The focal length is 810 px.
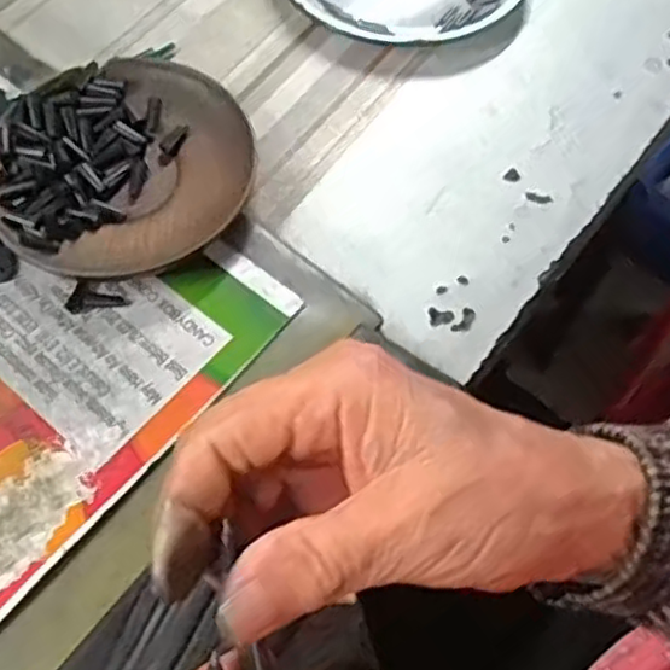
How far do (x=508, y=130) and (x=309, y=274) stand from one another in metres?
0.125

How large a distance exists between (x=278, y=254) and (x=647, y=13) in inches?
10.00

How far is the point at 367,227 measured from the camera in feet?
1.160

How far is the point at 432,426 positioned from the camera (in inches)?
8.41

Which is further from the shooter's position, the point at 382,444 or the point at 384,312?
the point at 384,312

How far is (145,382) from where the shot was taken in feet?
1.018

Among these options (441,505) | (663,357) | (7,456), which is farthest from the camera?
(663,357)

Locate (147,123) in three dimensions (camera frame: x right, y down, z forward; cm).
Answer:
(-8.5, -9.6, 36.1)

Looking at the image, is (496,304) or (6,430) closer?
(6,430)

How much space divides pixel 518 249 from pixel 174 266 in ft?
0.481

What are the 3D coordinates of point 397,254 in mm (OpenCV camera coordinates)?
(27, -35, 347)

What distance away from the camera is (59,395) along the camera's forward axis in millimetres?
307

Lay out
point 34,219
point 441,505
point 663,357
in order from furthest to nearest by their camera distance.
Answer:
point 663,357 > point 34,219 > point 441,505

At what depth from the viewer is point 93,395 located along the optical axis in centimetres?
30.7

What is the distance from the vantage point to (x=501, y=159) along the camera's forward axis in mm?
374

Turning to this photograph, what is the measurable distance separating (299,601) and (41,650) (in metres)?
0.117

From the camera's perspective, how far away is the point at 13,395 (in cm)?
30.7

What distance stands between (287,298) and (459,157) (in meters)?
0.113

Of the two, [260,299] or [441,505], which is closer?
[441,505]

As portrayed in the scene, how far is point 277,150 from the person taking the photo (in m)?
0.368

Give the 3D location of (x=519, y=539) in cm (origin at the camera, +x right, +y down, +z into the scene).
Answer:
(4.7, 5.2, 21.1)

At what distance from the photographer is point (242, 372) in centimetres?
31.0

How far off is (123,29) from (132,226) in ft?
0.445
